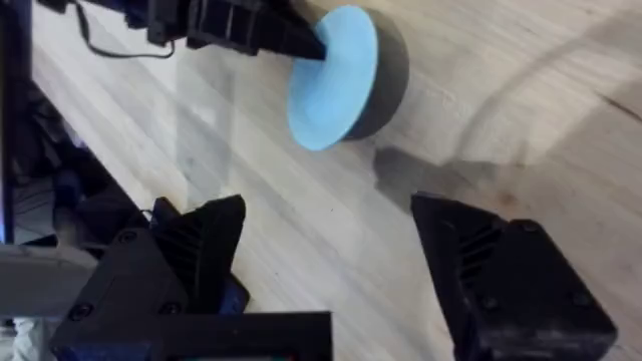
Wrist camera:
the tilted plate located at x=337, y=73 range from camera:
297 millimeters
real distance the spot at pixel x=228, y=32 to the tilted plate located at x=337, y=73:
89 millimeters
the spot at pixel x=568, y=182 distance from viewpoint:
237 millimeters
sensor-to-spot at pixel x=601, y=173 distance:
227 millimeters
sensor-to-spot at pixel x=228, y=32 distance:
269 millimeters
depth reading for the spot at pixel x=621, y=254:
229 millimeters
the spot at pixel x=71, y=87 z-depth:
626 millimeters
